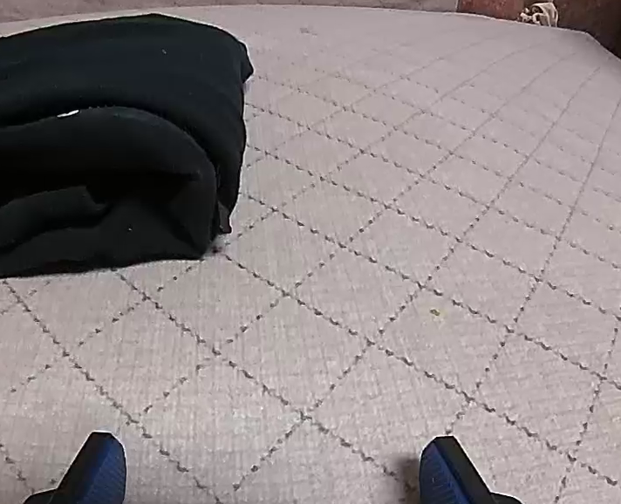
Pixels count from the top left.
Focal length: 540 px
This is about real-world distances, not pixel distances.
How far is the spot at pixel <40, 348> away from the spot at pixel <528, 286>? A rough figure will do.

About 17 cm, straight-line.

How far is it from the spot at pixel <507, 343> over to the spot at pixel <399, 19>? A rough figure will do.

Roughly 42 cm.

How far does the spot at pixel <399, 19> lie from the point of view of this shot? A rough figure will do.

Roughly 50 cm from the viewpoint.

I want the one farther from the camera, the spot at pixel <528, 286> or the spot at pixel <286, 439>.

The spot at pixel <528, 286> is farther.

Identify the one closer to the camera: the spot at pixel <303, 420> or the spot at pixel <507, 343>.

Closer: the spot at pixel <303, 420>

